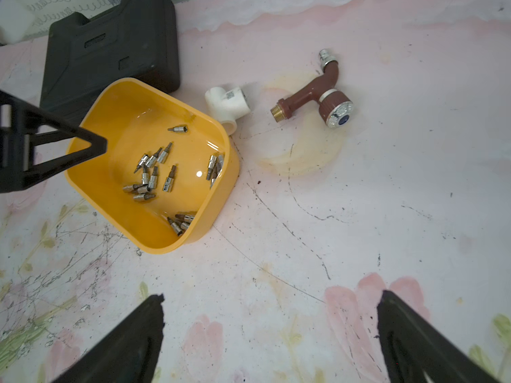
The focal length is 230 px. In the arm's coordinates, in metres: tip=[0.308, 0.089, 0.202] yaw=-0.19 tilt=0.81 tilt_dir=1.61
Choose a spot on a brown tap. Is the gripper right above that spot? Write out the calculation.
Brown tap: pixel (322, 95)
Going straight down, the gripper lands at: (306, 273)
Gap right in the image ~ 0.033 m
Gap up in the image ~ 0.195 m
Image right, in the arm's axes = (cos(yaw), sin(yaw)) = (cos(-0.19), sin(-0.19)) = (0.982, -0.189)
Image up, in the arm's axes = (-sin(yaw), cos(yaw)) = (0.189, 0.982)
Move = gap right * image right + gap up * image up = 0.033 * (0.982, -0.189) + 0.195 * (0.189, 0.982) = (0.069, 0.185) m
New position = tip + move = (0.308, 0.089) + (0.069, 0.185) = (0.377, 0.274) m
Length of the move = sqrt(0.069**2 + 0.185**2) = 0.197 m
Lined up (within 0.02 m)? 0.197 >= 0.02, so no
